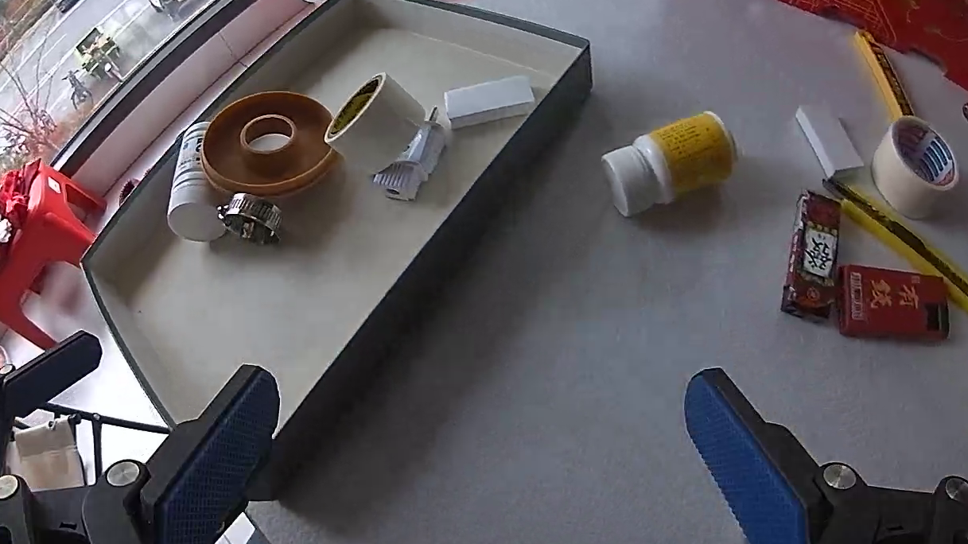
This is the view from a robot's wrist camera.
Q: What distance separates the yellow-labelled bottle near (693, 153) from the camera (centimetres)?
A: 20.8 centimetres
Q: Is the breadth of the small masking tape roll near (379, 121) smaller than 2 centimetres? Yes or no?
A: no
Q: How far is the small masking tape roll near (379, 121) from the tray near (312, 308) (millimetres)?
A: 99 millimetres
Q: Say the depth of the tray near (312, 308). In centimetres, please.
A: 23.6 centimetres
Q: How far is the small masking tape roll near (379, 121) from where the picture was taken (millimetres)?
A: 232 millimetres
